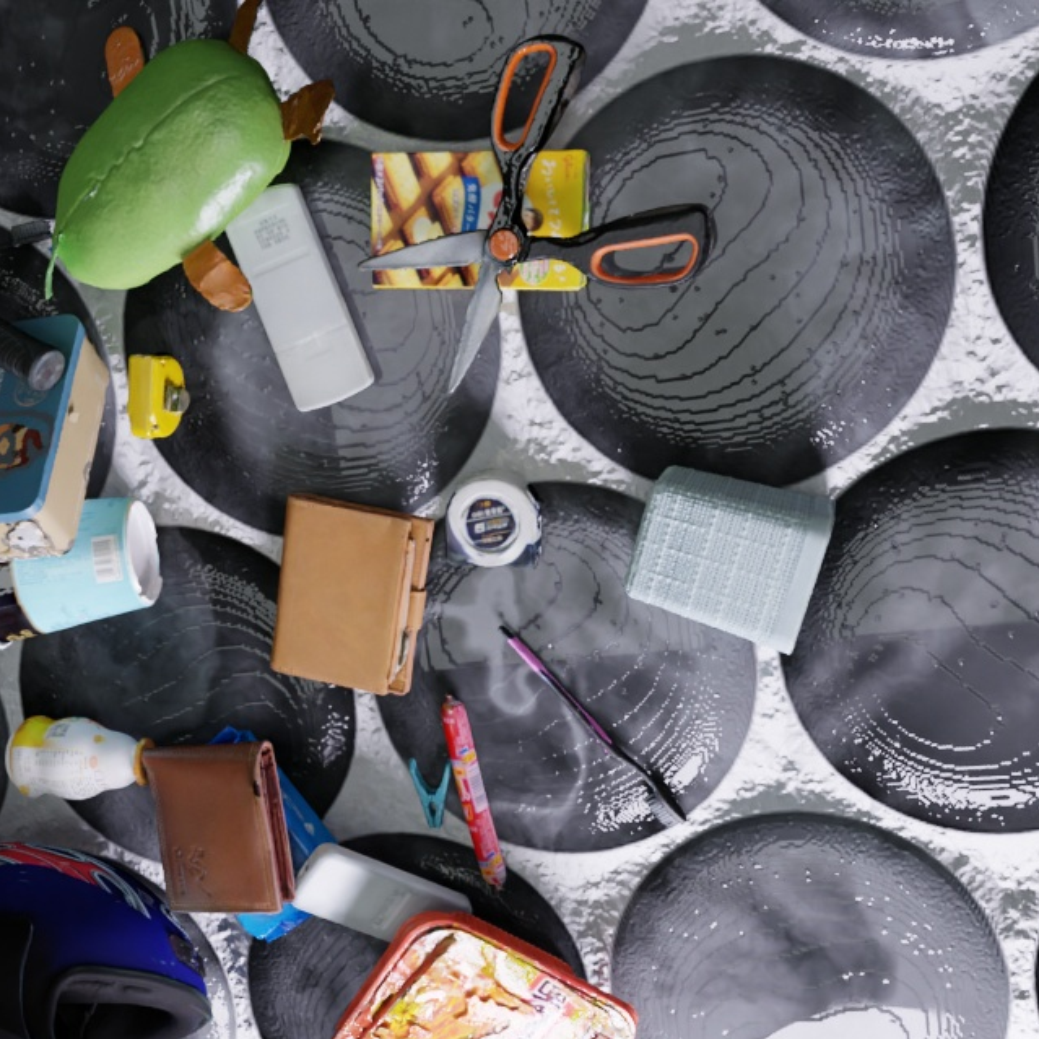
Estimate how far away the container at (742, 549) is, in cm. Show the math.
Edges: (640, 522), (818, 579)
Real span: about 11.9 cm
Span in the image = sqrt((818 - 640)^2 + (579 - 522)^2) = 187 px
Focal length: about 1490 px
Distance = focal length * real span / span in the image = 1490 * 11.9 / 187 = 94.8 cm
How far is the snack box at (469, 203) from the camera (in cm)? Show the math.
Edges: (370, 219), (589, 219)
Real span: about 14.2 cm
Span in the image = 589 - 370 = 219 px
Distance = focal length * real span / span in the image = 1490 * 14.2 / 219 = 96.6 cm
